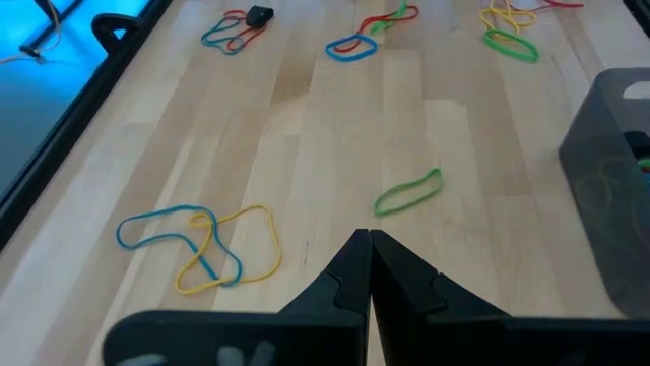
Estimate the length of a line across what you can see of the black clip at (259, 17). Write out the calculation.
Physical size ~ 4.0 cm
Edges: (247, 17), (272, 17)
Size in pixels = 272 - 247 = 25 px
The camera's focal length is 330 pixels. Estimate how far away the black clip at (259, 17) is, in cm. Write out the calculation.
Distance = focal length * physical size / size in pixels = 330 * 4.0 / 25 = 52.8 cm
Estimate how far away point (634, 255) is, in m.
0.224
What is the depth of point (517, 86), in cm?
38.6
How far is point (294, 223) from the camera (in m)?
0.315
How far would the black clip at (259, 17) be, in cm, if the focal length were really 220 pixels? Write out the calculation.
Distance = focal length * physical size / size in pixels = 220 * 4.0 / 25 = 35.2 cm
